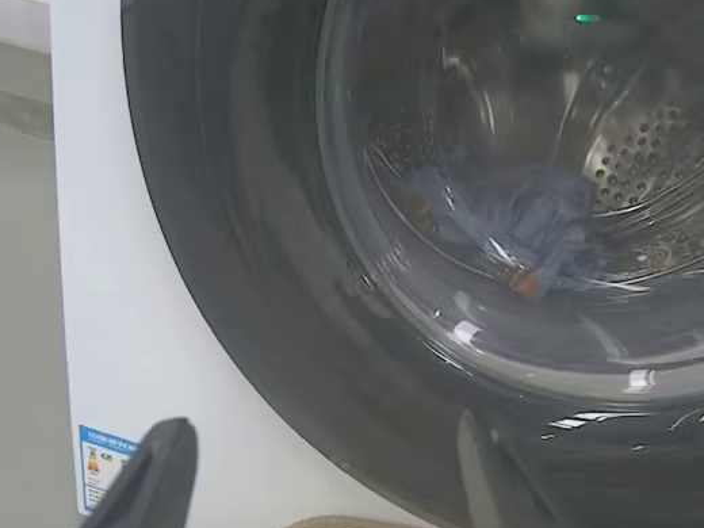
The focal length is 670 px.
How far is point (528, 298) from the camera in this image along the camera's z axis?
43.3 cm

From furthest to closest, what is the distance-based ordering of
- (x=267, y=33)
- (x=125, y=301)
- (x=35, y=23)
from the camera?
(x=35, y=23)
(x=125, y=301)
(x=267, y=33)

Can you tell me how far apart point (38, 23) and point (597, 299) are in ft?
3.809

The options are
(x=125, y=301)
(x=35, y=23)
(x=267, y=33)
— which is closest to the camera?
(x=267, y=33)

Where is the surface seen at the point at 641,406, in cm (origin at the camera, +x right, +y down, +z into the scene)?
(16.8, 8.3, 38.1)

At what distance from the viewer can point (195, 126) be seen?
1.122 ft

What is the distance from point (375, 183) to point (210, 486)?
287 mm

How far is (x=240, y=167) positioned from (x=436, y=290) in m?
0.146

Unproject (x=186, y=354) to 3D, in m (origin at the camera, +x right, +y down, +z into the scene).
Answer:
(-0.114, 0.062, 0.453)

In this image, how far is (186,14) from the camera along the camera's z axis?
0.320 meters

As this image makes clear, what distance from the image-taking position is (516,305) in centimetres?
43.1

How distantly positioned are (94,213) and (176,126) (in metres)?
0.107

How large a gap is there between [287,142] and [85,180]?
0.448ft

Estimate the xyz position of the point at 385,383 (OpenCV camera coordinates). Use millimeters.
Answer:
(20, 73, 399)

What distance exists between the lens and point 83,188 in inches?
16.07

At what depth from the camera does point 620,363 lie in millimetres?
400

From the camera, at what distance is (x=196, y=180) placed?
0.354m

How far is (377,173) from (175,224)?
11.8cm

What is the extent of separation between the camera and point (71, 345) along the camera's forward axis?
1.544 feet

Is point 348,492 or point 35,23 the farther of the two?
point 35,23

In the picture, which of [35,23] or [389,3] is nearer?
[389,3]

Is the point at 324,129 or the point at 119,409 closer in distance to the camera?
the point at 324,129

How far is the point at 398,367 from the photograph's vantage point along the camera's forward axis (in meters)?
0.396
